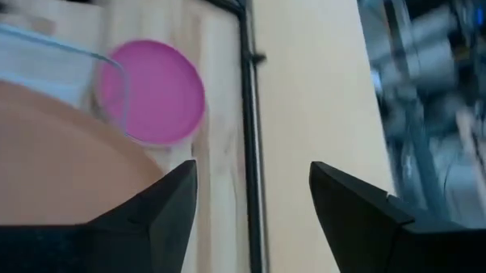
Left/right offset of the uppermost pale pink plate near (165, 98) with respect to the end effector? left: 13.7 cm
How far ahead of the fingertips, along the approach axis, is the uppermost pale pink plate near (165, 98)? 38.8 cm
